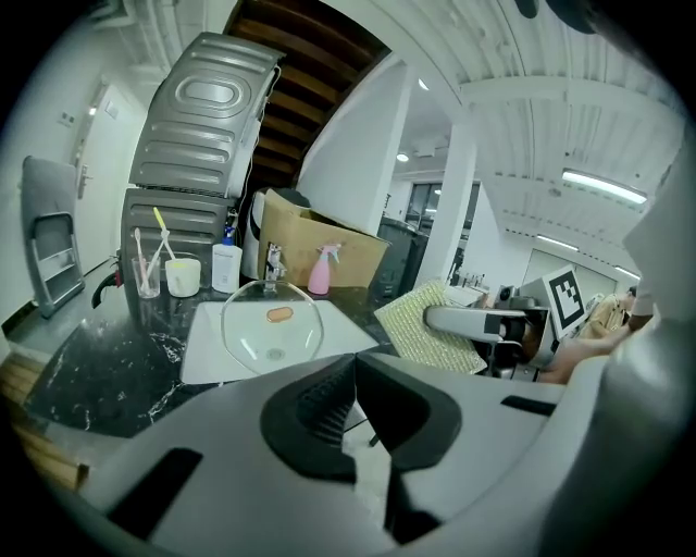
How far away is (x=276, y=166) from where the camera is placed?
1.92 meters

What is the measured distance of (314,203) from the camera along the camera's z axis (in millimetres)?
1715

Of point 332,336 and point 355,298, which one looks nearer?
point 332,336

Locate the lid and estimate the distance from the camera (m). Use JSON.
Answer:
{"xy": [272, 329], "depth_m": 0.429}

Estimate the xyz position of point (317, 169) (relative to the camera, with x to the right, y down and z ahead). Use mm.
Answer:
(-399, -1269, 1769)

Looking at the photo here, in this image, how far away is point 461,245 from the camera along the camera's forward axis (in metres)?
4.64

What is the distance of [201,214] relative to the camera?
21.65 inches

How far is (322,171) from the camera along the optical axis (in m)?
1.65

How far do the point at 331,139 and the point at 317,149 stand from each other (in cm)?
31.5

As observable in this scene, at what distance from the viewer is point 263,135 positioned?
4.919 feet

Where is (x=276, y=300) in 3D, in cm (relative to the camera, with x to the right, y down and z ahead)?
(-24.9, 9.1, 52.6)

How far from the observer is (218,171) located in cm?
52.6

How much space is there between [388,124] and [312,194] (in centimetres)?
113.1

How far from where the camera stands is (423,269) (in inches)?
64.74

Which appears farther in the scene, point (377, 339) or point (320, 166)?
point (320, 166)

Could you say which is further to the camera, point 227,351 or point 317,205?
point 317,205

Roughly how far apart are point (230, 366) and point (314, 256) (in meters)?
0.48

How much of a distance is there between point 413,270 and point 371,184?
1088 millimetres
